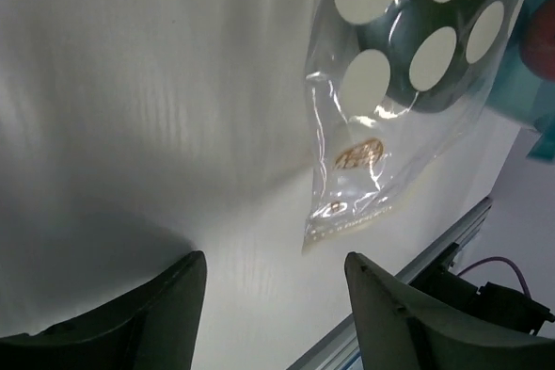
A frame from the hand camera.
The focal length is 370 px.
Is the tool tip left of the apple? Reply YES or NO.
YES
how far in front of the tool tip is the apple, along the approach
24.0 centimeters forward.
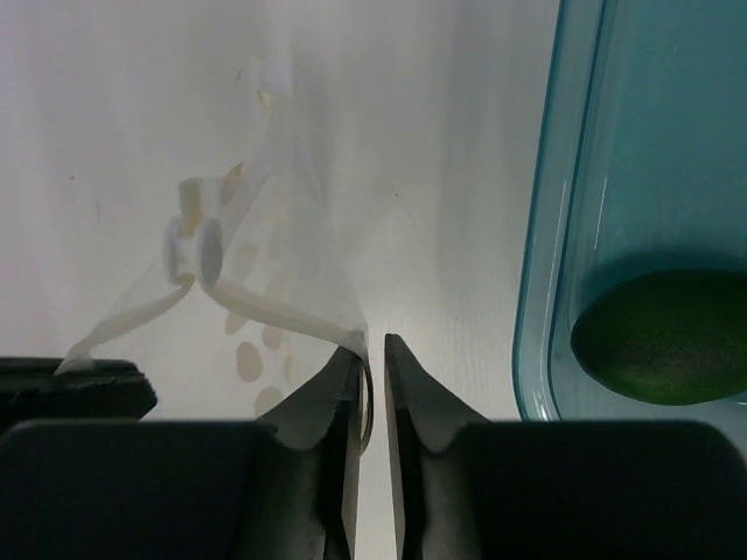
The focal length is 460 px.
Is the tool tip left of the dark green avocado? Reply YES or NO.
YES
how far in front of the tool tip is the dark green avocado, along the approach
2.2 centimeters forward.
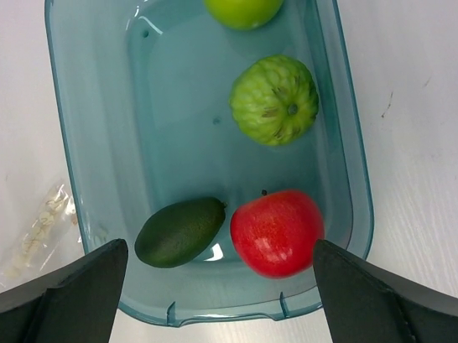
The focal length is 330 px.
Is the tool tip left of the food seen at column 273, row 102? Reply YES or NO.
YES
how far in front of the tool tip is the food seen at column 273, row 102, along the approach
14.5 centimeters forward.
